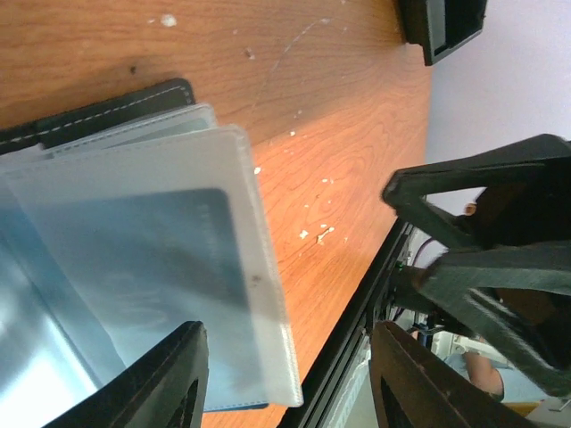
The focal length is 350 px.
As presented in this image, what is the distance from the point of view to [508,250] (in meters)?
0.105

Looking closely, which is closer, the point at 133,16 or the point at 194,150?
the point at 194,150

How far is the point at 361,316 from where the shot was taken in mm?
419

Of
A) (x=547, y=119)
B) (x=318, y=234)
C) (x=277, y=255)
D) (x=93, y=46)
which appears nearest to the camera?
(x=93, y=46)

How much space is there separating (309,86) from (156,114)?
5.06 inches

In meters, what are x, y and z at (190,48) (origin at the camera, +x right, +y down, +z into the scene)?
(-0.035, -0.062, 0.130)

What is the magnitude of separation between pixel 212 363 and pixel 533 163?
0.464ft

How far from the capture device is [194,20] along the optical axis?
13.0cm

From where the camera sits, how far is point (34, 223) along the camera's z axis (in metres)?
0.085

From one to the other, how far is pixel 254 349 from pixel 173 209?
50 millimetres

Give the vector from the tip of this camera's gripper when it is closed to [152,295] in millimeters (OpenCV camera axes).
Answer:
(-37, -13, 0)

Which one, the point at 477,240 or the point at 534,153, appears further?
the point at 477,240

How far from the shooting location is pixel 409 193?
0.143 meters

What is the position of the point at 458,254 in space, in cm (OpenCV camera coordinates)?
(5.3, 1.2, 10.5)

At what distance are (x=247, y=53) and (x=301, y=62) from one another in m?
0.053

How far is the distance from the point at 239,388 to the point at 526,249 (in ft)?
0.327

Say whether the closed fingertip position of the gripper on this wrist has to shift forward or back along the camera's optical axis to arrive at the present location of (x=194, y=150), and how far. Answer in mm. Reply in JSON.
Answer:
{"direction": "back", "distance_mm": 19}

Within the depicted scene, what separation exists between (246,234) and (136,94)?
62 mm

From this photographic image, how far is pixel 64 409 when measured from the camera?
97 millimetres

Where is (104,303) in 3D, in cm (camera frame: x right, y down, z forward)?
(-5.0, 2.5, 9.7)

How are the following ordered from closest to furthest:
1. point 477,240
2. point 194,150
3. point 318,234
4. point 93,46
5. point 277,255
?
point 194,150, point 93,46, point 477,240, point 277,255, point 318,234

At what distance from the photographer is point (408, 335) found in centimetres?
8.0

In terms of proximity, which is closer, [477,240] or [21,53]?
[21,53]

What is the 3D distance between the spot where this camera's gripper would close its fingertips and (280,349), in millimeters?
11

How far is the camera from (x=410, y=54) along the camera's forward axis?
447 millimetres

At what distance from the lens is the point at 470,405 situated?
0.176 feet

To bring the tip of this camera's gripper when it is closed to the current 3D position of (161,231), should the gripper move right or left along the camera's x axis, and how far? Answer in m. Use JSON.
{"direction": "left", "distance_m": 0.031}
